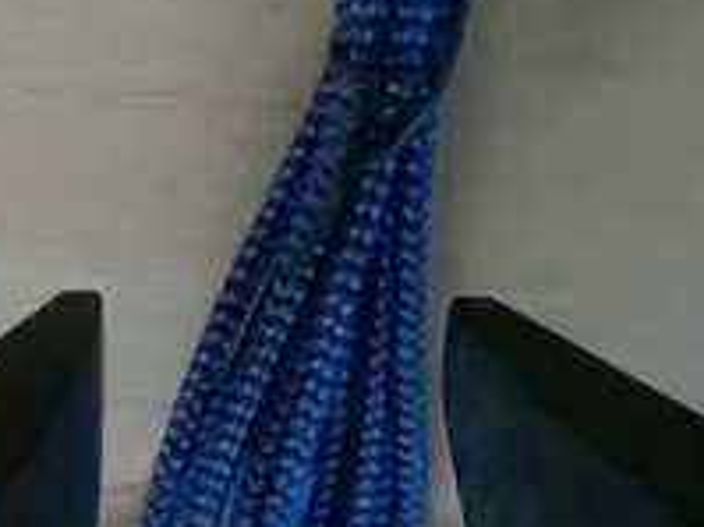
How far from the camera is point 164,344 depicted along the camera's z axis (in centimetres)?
14.6

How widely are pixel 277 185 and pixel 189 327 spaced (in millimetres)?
29

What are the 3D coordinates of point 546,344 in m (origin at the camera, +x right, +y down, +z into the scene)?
(0.015, 0.006, 0.097)

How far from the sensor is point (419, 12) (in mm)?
113

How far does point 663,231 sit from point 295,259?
0.04 m

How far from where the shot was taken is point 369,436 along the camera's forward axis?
5.18 inches

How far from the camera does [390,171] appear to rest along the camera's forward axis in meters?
0.12

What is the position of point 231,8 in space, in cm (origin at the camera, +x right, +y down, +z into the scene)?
(-1.4, -2.9, 12.8)

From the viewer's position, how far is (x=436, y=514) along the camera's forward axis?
0.482 feet

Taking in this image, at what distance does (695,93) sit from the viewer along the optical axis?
12.2cm

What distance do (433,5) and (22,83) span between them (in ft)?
0.18

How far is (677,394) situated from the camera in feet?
0.44

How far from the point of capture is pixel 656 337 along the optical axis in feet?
0.44

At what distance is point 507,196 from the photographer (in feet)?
0.43

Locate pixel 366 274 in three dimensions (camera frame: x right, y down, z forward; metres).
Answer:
(0.001, 0.001, 0.124)

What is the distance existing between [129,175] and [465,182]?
40 millimetres

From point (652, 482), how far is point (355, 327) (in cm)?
5.6
